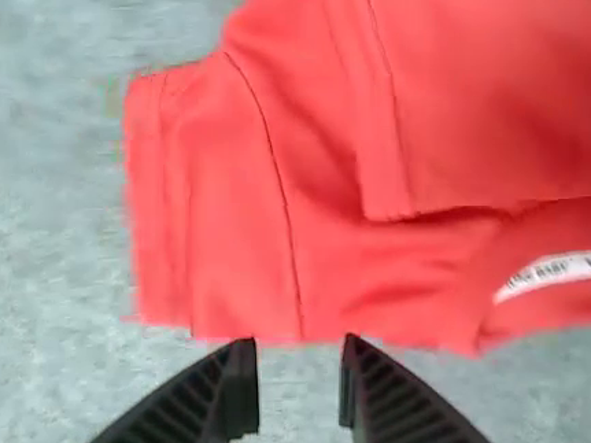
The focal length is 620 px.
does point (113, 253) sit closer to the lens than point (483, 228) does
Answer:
nope
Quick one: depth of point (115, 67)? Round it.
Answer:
about 27 cm
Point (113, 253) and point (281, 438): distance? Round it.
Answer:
about 11 cm
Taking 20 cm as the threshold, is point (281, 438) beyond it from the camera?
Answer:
yep
